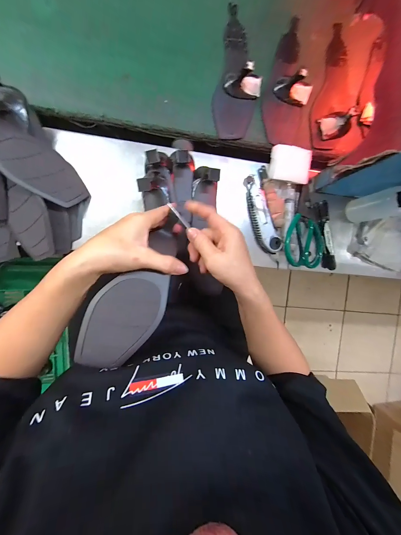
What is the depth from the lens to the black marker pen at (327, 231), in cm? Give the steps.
Opposite edges: (324, 200), (329, 270)
Physical size across the line of sight ~ 14.3 cm
Apparent size = sqrt((329 - 324)**2 + (270 - 200)**2) = 70 px
Focal length ~ 210 px
Distance from the camera = focal length * physical size / apparent size = 210 * 14.3 / 70 = 42.9 cm
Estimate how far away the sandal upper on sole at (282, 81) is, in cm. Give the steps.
Opposite edges: (293, 16), (297, 145)
Physical size across the line of sight ~ 24.8 cm
Apparent size = sqrt((297 - 293)**2 + (145 - 16)**2) = 129 px
Distance from the camera = focal length * physical size / apparent size = 210 * 24.8 / 129 = 40.4 cm
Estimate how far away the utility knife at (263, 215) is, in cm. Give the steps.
Opposite edges: (247, 176), (273, 254)
Physical size across the line of sight ~ 16.0 cm
Apparent size = sqrt((273 - 247)**2 + (254 - 176)**2) = 82 px
Distance from the camera = focal length * physical size / apparent size = 210 * 16.0 / 82 = 41.0 cm
